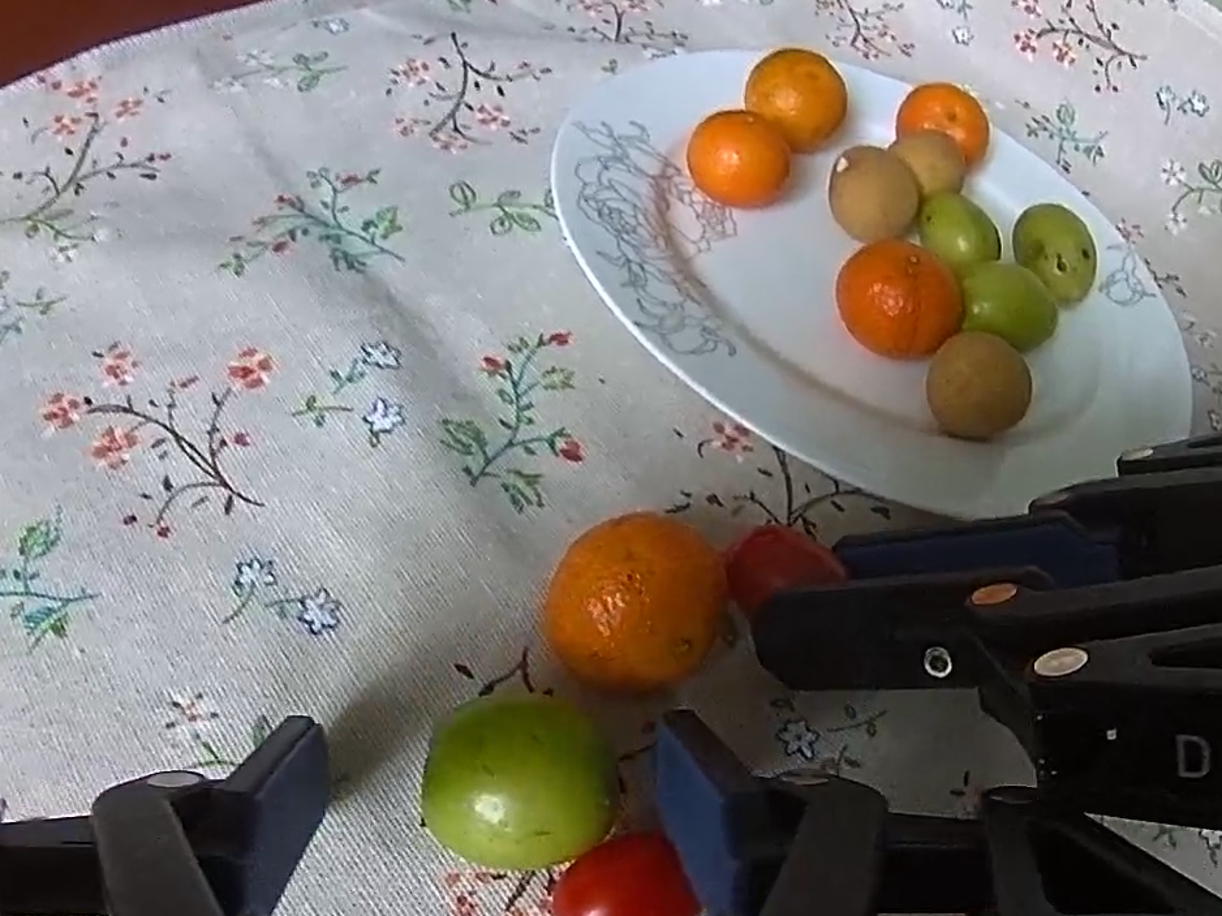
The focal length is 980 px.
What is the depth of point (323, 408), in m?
0.21
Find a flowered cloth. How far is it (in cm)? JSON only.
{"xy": [186, 392], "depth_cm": 21.3}
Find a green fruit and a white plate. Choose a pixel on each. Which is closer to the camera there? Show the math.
Green fruit: pixel (520, 781), depth ≈ 14.5 cm
White plate: pixel (730, 292), depth ≈ 24.6 cm
Comparison: 14.5 < 24.6
Closer: green fruit
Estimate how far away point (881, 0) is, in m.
0.37
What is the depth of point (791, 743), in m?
0.18
